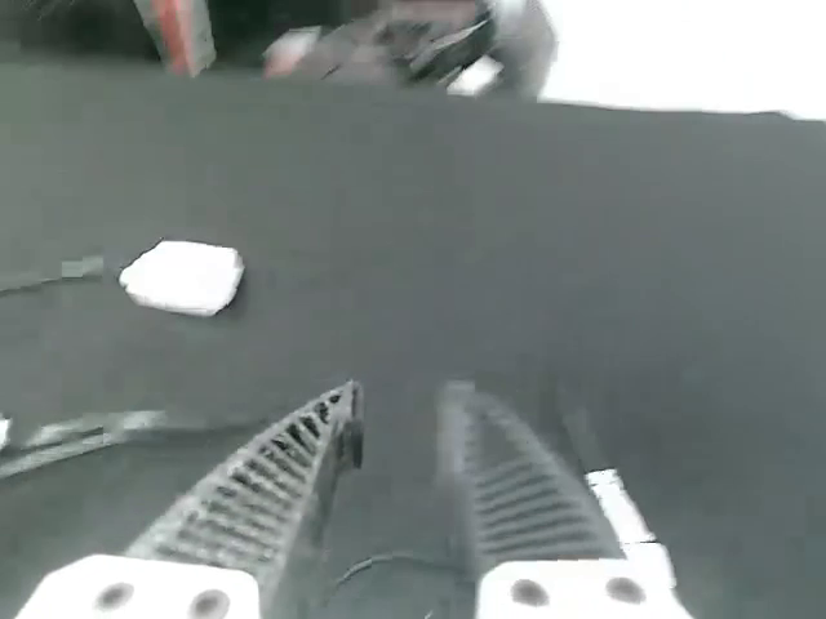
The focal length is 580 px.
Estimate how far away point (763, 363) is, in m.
0.370
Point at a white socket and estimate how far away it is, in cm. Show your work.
Position in the image: (185, 276)
Edges: (175, 313), (186, 241)
Span in the image = sqrt((186 - 175)**2 + (313 - 241)**2) = 73 px
True span ~ 4.3 cm
Depth = focal length * true span / span in the image = 580 * 4.3 / 73 = 34.2 cm
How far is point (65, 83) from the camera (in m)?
0.405
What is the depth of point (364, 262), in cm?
36.7
